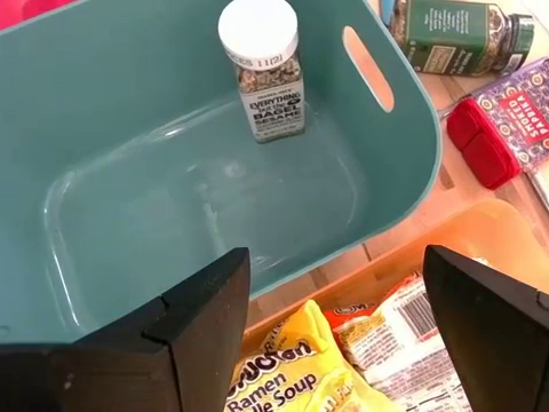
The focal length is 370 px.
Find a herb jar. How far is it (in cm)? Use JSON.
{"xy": [257, 22], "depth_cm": 20.8}
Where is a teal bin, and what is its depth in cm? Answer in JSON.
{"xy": [114, 181], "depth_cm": 29.8}
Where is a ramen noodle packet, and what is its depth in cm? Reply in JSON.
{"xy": [293, 378], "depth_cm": 21.9}
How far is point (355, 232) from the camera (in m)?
0.279
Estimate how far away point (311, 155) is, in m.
0.300
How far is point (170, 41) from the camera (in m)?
0.247
